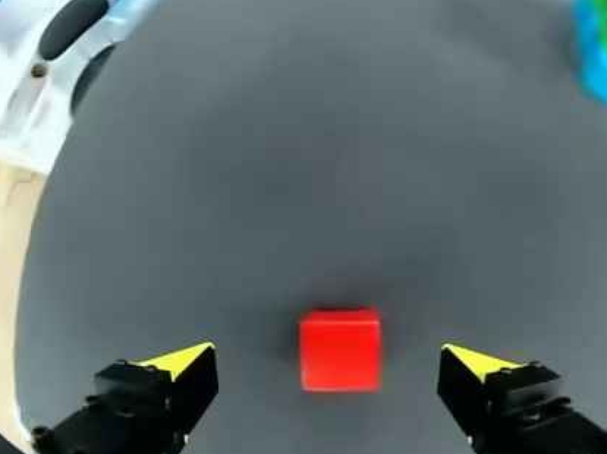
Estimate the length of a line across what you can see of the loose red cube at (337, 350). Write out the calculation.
Actual span ~ 3.1 cm
Endpoints: (299, 350), (380, 350)
Span in pixels = 380 - 299 = 81 px
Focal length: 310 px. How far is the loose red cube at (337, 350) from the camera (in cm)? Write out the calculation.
Distance = focal length * actual span / span in pixels = 310 * 3.1 / 81 = 11.9 cm
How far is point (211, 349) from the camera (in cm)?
10.2
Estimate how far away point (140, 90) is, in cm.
17.7
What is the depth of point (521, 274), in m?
0.136
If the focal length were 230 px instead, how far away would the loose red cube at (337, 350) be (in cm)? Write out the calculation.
Distance = focal length * actual span / span in pixels = 230 * 3.1 / 81 = 8.8 cm
